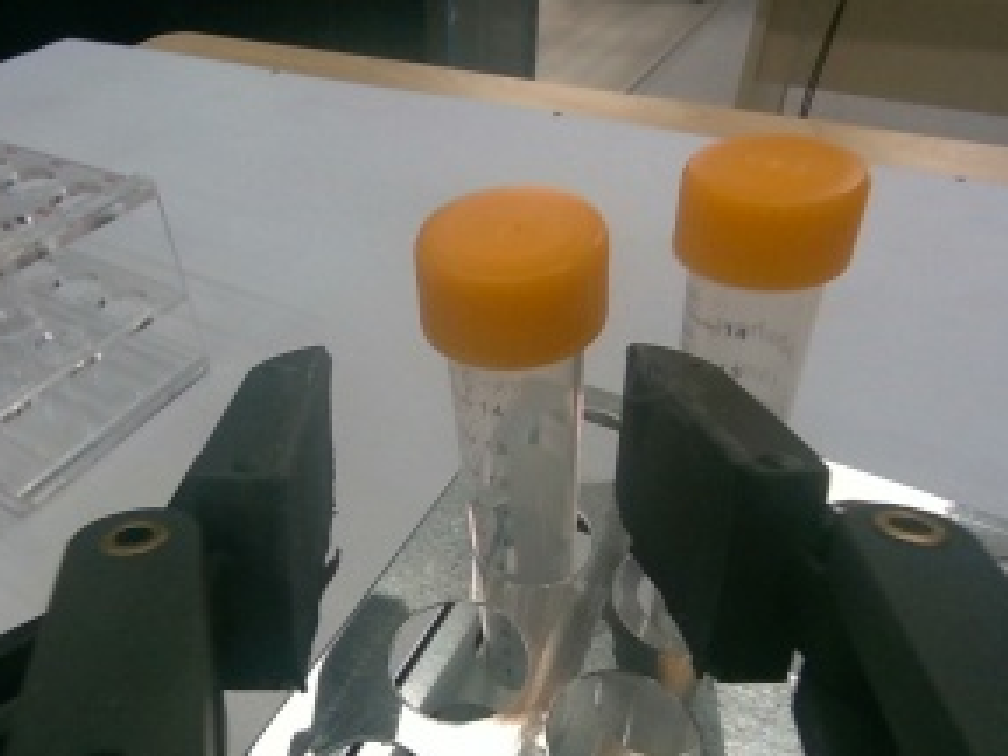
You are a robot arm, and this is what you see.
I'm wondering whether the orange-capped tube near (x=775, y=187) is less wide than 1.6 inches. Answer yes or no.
Yes.

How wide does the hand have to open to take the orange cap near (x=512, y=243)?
0.8 inches.

